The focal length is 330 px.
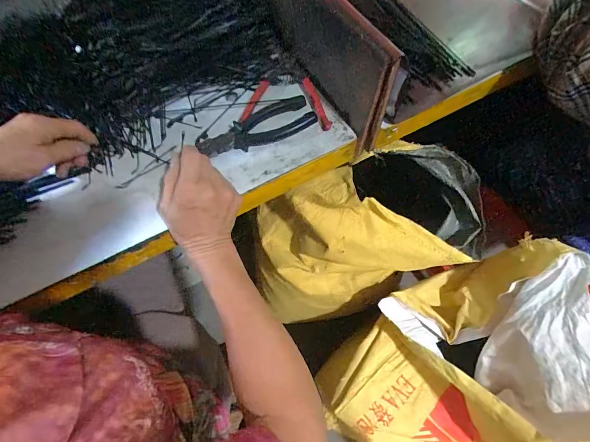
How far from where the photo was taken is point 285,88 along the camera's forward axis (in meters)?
0.46

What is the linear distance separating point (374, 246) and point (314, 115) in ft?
0.75

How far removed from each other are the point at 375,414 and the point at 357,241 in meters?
0.30

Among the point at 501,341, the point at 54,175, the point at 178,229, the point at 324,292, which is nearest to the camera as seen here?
the point at 178,229

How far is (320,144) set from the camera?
16.48 inches

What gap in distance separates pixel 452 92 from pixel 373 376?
18.67 inches

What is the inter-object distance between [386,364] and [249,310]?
1.227 feet

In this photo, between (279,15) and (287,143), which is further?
(287,143)

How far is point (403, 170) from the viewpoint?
1.897 feet

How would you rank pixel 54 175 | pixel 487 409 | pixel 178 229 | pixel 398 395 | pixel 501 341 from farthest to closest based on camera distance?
pixel 398 395
pixel 501 341
pixel 487 409
pixel 54 175
pixel 178 229

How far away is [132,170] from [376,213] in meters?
0.35

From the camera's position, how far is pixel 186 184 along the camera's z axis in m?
0.32

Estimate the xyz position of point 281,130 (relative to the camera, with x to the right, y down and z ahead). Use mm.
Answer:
(-17, -112, 413)

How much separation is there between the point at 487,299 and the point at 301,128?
1.383 ft

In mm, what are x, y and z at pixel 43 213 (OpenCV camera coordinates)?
(-280, -8, 375)

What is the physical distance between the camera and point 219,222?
350 millimetres

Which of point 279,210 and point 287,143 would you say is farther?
point 279,210

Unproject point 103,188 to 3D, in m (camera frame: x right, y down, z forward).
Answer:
(-0.223, -0.038, 0.390)

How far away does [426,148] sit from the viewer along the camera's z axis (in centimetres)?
55.9

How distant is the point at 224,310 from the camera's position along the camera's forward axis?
1.071ft

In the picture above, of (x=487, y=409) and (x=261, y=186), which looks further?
(x=487, y=409)

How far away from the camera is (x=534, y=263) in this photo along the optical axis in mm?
484

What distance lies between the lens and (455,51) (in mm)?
481
